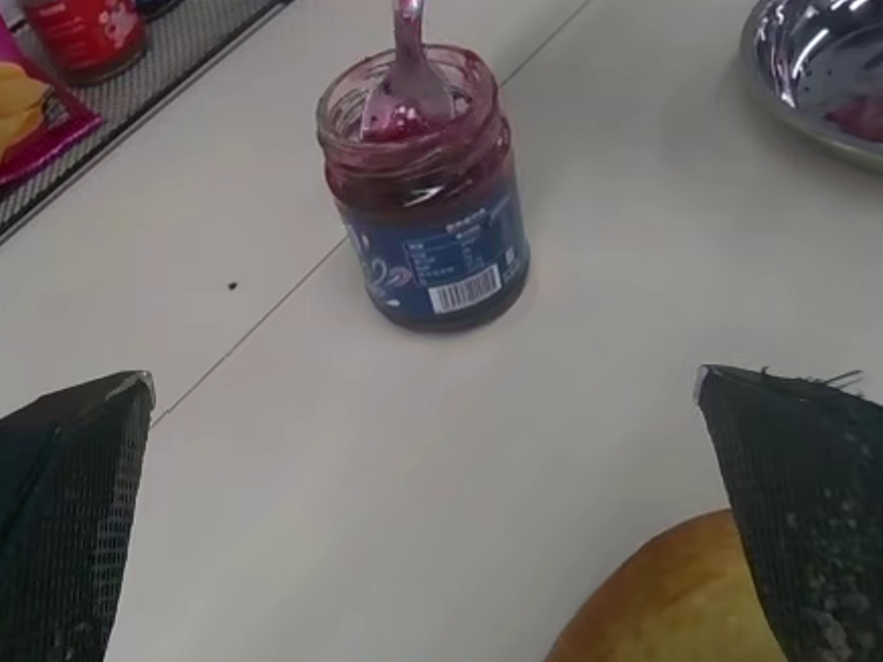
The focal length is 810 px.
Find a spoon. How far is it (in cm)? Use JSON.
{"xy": [410, 104], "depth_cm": 22.8}
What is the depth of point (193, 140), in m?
0.398
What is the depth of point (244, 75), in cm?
42.7
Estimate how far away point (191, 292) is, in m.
0.324
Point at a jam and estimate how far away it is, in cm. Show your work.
Location: (428, 199)
Edge pixels: (338, 207), (513, 174)
Size in pixels = √((513 − 338)² + (207 − 174)²) = 178 px
Actual size ≈ 5.3 cm
Depth = focal length × actual size ÷ size in pixels = 810 × 5.3 ÷ 178 = 24.1 cm
